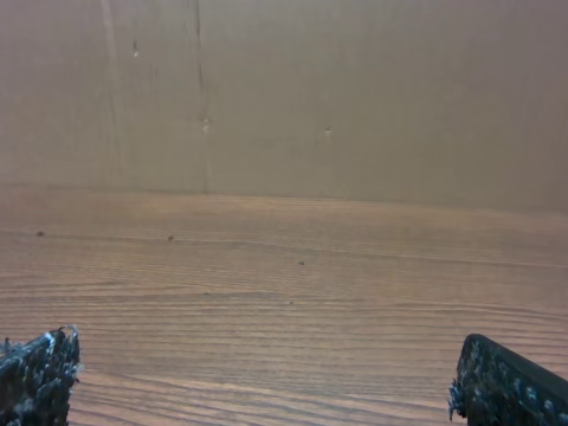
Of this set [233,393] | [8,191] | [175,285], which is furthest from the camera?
[8,191]

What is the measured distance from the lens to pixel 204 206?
1.979 feet

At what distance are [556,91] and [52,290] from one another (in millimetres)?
700

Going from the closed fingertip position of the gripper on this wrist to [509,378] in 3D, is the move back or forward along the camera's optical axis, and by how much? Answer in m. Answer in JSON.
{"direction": "back", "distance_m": 0.018}

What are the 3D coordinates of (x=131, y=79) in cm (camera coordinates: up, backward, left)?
(20.6, -58.4, 23.5)

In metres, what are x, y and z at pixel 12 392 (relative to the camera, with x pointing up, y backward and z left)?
(-0.034, -0.071, 0.052)

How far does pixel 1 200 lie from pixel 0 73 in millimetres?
203

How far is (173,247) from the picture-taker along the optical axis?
1.608ft

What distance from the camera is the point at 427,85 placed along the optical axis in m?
0.557

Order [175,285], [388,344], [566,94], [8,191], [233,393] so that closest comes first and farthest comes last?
1. [233,393]
2. [388,344]
3. [175,285]
4. [566,94]
5. [8,191]

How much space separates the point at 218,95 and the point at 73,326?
0.379m

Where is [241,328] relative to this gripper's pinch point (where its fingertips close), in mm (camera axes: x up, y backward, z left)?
(-75, -267, 37)

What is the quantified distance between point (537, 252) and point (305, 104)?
1.222 feet

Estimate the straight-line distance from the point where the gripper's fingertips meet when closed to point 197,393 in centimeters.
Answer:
23.7

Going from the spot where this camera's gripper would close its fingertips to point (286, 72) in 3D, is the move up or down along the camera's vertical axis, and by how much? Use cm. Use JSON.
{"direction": "up", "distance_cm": 24.1}

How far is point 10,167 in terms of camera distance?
65.8 centimetres

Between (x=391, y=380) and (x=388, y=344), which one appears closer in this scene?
(x=391, y=380)

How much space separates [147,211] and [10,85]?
0.308 meters

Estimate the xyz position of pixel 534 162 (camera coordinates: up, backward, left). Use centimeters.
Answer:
(7.7, -59.0, -38.1)

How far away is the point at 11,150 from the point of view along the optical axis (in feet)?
2.116

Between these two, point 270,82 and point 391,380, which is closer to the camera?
point 391,380

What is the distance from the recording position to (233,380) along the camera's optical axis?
0.309 metres

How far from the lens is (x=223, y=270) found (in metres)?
0.446

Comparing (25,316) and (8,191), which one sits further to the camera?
(8,191)

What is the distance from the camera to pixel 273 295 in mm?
408

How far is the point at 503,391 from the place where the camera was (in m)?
0.078

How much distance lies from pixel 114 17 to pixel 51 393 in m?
0.601
